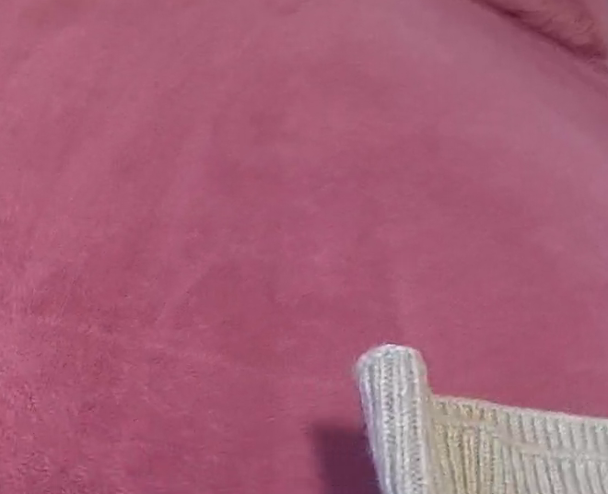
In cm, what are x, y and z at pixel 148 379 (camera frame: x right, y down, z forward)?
(-5.8, 4.5, 19.9)

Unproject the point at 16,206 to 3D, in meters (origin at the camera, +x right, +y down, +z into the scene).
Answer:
(-0.133, -0.027, 0.241)

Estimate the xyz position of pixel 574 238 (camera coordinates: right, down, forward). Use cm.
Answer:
(21.1, -1.4, 41.8)

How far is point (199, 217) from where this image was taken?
276 mm

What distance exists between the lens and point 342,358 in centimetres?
23.8

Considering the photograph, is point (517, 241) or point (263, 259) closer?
point (263, 259)

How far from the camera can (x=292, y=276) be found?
267 mm

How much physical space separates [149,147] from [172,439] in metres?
0.175

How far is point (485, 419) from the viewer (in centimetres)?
20.6

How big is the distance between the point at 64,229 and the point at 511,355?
228 millimetres

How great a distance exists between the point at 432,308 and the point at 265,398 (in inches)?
4.42

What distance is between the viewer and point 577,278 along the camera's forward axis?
37.0cm

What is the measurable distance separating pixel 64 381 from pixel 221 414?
5.9cm

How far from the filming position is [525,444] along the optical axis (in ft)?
0.672

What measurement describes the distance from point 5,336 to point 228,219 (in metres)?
0.123

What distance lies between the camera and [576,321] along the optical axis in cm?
32.8

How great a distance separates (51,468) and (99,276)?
8.6cm

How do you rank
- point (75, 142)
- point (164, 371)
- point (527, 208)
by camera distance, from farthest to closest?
point (527, 208) > point (75, 142) > point (164, 371)

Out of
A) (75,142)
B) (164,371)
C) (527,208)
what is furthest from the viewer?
(527,208)

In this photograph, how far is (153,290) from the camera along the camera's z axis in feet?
0.761

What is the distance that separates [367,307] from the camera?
268mm

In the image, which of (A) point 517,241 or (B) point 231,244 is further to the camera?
(A) point 517,241
